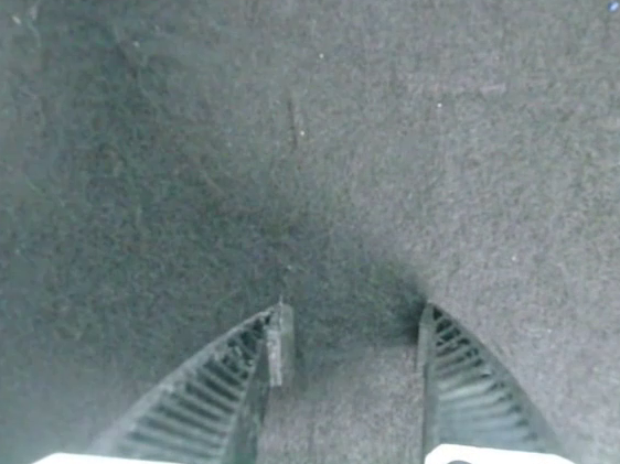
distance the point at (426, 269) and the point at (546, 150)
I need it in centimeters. 4.3
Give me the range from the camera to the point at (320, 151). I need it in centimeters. 13.7
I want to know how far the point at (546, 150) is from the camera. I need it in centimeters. 12.5
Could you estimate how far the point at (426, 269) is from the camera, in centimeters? 13.6
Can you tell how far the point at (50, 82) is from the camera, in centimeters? 14.3
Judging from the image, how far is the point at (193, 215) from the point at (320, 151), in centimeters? 3.9
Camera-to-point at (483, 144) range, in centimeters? 12.8
